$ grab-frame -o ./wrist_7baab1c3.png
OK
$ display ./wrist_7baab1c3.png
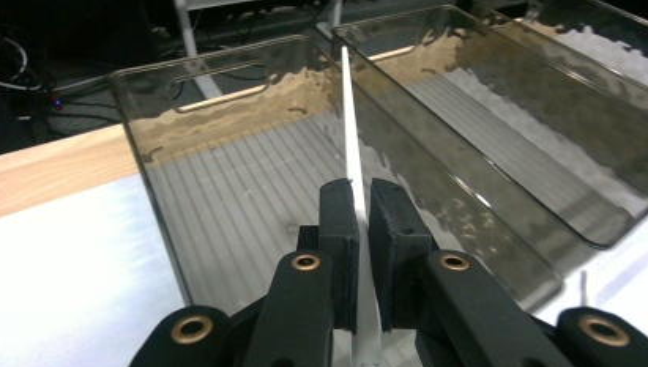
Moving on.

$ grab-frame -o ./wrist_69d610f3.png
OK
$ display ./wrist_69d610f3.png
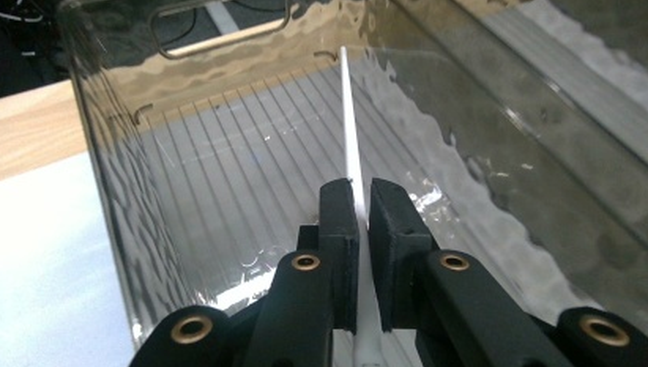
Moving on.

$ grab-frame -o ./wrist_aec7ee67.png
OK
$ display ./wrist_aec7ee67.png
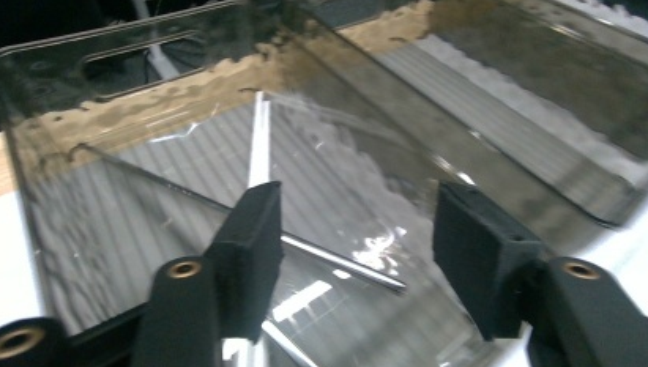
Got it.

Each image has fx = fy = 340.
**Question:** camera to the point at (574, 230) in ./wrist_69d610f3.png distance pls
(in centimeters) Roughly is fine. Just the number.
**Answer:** 13

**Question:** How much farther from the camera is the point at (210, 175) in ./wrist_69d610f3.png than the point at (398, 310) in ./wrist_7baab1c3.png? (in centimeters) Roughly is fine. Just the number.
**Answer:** 13

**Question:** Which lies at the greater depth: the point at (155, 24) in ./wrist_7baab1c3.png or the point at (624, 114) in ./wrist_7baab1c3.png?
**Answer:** point at (155, 24) in ./wrist_7baab1c3.png

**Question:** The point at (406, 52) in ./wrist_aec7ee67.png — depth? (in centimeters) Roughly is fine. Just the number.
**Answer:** 36

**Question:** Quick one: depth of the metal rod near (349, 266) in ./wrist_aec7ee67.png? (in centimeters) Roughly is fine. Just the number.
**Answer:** 20

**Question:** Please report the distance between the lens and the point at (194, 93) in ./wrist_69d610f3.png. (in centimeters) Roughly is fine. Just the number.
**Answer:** 23

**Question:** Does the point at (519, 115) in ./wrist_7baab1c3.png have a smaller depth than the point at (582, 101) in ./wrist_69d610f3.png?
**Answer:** nope

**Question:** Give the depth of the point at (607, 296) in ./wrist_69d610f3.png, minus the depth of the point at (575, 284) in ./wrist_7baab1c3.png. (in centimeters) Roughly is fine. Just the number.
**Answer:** -11

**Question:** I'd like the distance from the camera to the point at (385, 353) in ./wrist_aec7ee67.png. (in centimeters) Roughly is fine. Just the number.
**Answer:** 17

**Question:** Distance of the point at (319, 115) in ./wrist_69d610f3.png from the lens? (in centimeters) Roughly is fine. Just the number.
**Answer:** 23

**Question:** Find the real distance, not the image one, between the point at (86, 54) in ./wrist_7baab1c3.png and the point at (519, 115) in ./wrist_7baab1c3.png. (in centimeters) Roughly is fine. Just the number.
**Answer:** 147

